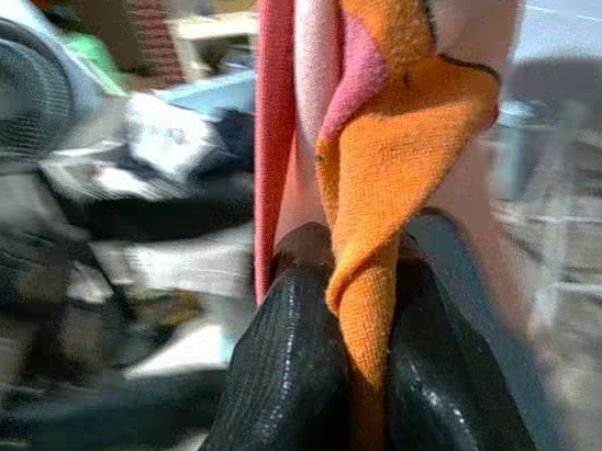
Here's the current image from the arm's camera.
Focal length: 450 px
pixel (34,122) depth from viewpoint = 77 centimetres
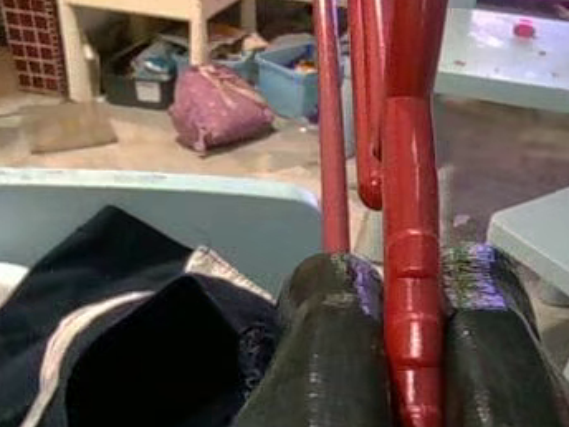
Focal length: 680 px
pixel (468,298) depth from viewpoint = 8 centimetres
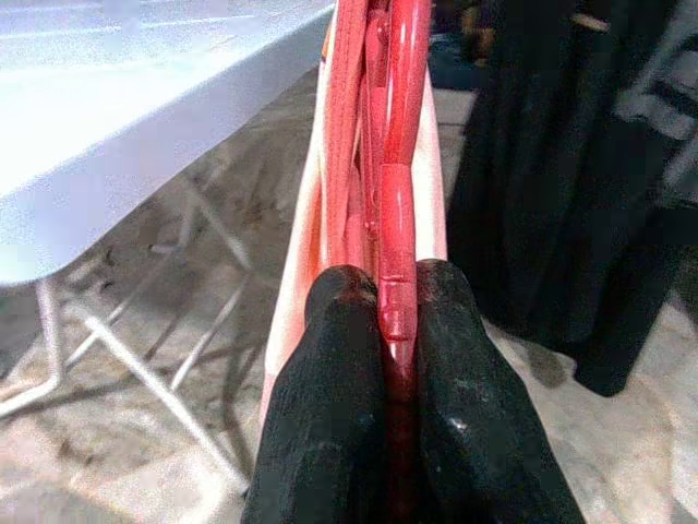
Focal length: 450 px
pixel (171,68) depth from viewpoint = 26 centimetres
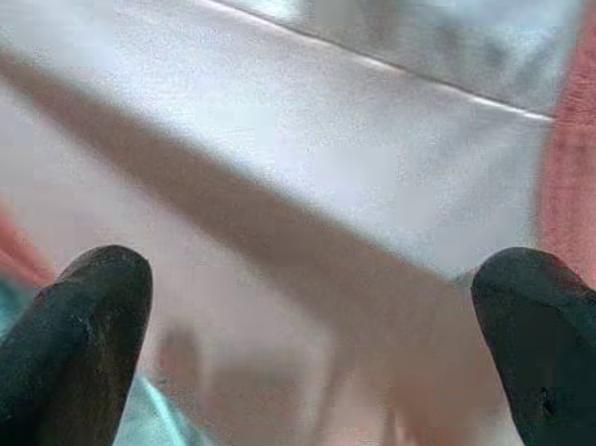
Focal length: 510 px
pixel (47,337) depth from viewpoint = 6 centimetres
